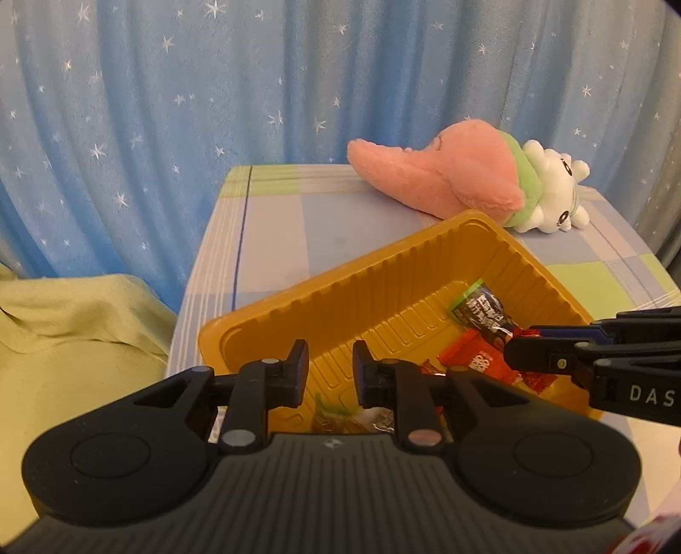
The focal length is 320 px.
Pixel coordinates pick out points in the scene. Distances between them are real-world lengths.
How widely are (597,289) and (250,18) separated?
0.64m

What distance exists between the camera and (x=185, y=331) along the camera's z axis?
0.27 m

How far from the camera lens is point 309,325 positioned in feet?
0.76

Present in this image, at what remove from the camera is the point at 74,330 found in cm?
57.3

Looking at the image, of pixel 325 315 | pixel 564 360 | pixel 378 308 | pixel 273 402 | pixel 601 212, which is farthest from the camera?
pixel 601 212

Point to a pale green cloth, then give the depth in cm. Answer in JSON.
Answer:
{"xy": [63, 331], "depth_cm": 56.6}

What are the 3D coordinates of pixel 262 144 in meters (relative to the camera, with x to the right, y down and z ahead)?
(-0.122, -0.217, 0.510)

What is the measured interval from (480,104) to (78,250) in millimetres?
962

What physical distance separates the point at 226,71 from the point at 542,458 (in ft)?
1.80

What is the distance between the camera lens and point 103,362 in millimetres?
579

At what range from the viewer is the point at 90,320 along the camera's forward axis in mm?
553

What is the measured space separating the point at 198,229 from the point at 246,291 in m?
0.39

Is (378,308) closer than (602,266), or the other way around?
(378,308)

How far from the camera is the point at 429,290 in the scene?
298mm

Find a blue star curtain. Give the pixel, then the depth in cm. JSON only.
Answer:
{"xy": [213, 84], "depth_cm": 42.3}

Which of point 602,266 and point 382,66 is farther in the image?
point 382,66

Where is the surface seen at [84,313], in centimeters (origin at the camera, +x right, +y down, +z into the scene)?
(-54.1, 9.5, 52.9)

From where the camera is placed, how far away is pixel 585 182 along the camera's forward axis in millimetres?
591

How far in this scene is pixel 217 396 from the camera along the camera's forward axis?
0.09 metres

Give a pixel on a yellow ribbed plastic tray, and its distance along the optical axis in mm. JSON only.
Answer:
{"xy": [383, 273], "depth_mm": 247}
